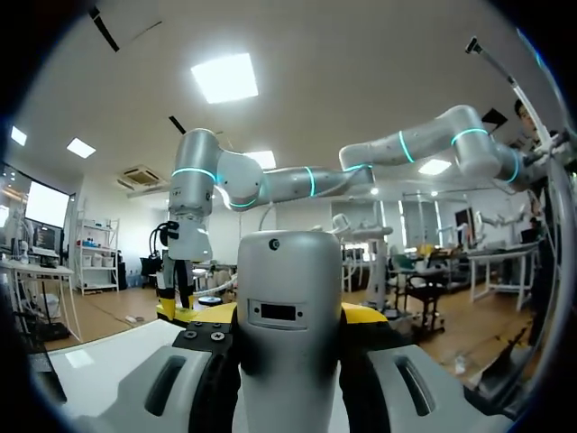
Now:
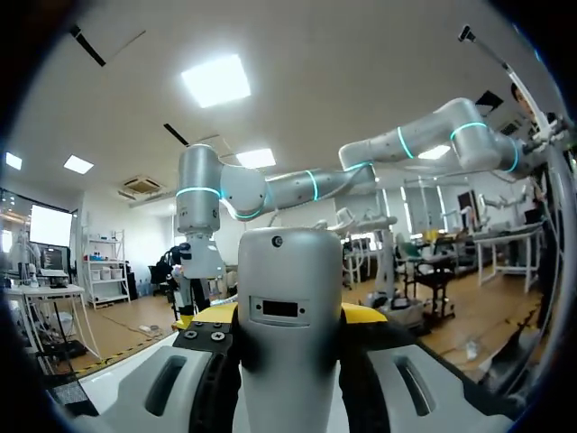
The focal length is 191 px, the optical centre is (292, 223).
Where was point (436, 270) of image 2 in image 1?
[429, 284]
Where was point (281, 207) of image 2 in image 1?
[276, 200]
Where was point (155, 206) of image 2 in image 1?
[153, 198]
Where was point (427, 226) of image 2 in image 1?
[422, 241]
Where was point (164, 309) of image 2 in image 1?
[151, 302]
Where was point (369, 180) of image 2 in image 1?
[367, 183]
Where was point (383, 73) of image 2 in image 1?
[390, 84]
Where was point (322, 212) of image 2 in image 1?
[318, 218]
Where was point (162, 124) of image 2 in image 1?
[167, 117]
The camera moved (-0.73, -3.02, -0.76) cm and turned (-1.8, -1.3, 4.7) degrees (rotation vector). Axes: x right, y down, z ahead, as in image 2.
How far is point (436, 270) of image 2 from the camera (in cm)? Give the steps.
In image 1: (429, 284)
Lens distortion: too large to triangulate
Depth by eye ≈ 170.0 cm
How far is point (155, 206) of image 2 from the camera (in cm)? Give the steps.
In image 1: (153, 198)
Lens distortion: too large to triangulate
Depth by eye ≈ 408.5 cm
